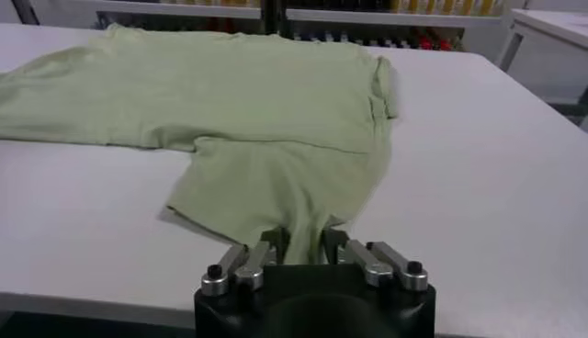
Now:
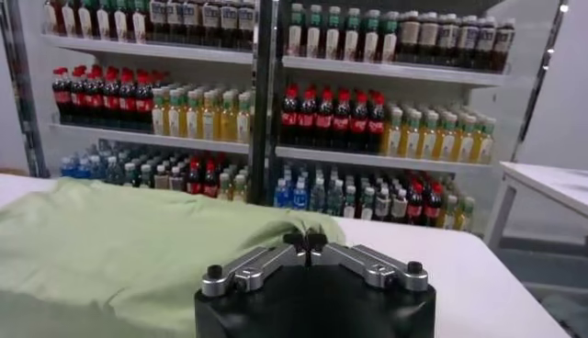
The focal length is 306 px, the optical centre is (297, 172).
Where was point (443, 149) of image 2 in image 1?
[455, 2]
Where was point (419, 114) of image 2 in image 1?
out of view
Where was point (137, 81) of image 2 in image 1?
out of view
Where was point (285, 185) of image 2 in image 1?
hidden
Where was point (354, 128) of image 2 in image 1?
out of view
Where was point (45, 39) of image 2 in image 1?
out of view
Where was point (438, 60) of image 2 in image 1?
out of view
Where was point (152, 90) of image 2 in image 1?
out of view
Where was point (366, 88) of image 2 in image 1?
out of view
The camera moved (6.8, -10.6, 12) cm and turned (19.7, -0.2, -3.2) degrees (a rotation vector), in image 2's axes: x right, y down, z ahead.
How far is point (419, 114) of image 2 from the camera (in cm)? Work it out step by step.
In image 1: out of view, so can't triangulate
Depth by eye ≈ 119.4 cm
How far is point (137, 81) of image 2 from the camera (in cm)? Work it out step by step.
In image 1: out of view, so can't triangulate
Depth by eye ≈ 124.6 cm
